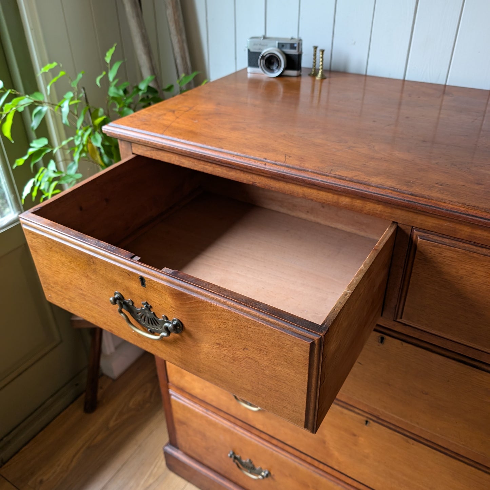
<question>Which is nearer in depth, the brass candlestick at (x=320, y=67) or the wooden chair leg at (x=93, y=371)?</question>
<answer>It looks like the brass candlestick is nearer.</answer>
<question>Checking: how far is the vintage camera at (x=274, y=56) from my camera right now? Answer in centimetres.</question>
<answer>It's 139.1 cm away.</answer>
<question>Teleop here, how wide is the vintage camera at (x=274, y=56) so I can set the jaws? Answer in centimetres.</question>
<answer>My estimate is 10.2 cm.</answer>
